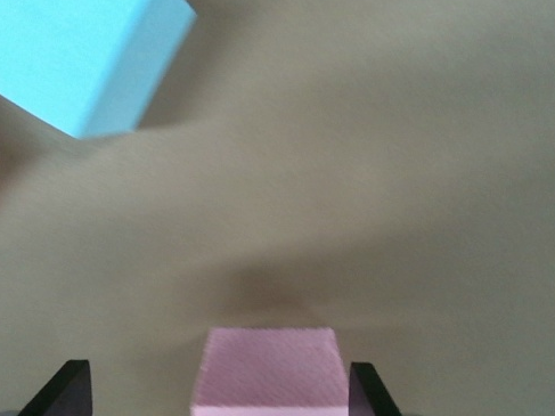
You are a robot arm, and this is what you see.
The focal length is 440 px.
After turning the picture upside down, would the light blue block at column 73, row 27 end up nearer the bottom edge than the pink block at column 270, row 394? yes
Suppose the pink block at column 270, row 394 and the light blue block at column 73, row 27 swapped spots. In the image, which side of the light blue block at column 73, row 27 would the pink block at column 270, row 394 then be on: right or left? left
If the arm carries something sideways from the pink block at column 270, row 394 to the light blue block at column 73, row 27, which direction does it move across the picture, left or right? left
